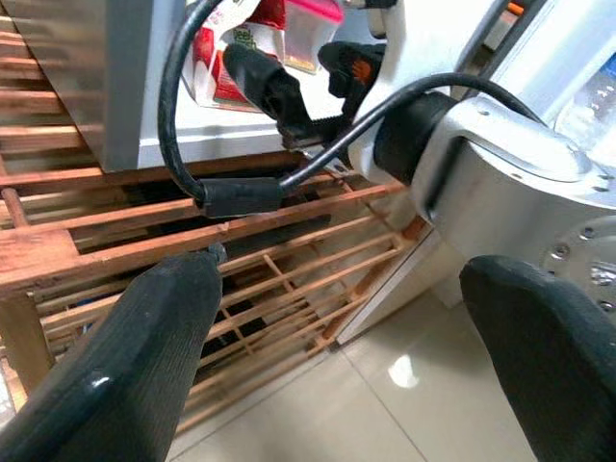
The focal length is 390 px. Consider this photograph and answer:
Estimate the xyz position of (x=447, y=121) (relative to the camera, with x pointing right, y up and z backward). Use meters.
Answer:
(0.055, 0.044, -0.158)

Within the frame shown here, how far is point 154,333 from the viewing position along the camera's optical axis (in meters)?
0.063

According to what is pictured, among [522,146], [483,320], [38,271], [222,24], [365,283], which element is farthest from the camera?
[365,283]

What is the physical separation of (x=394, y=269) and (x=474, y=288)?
63.6cm

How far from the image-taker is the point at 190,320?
7.8 cm

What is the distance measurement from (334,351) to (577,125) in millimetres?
721

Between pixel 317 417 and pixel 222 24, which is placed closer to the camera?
pixel 222 24

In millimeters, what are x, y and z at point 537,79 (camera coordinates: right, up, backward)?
(226, 152, -389)

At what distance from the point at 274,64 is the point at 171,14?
6.3 centimetres

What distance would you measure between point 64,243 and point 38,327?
8.7 cm

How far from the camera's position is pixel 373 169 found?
0.673 feet

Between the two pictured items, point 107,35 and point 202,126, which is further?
point 202,126

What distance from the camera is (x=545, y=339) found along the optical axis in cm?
7.1

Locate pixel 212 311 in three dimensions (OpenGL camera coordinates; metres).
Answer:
(-0.025, -0.020, -0.096)

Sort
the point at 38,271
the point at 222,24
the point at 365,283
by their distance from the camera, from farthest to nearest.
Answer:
the point at 365,283 > the point at 222,24 > the point at 38,271

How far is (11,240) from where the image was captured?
0.677 feet

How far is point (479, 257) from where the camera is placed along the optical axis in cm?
9.9

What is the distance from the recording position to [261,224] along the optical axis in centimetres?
30.9

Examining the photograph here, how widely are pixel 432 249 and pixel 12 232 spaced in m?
0.605

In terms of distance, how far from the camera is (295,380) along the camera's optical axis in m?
0.874

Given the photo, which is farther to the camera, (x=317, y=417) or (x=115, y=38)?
(x=317, y=417)

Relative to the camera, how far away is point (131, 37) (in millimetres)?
204

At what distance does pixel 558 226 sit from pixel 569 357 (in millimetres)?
88
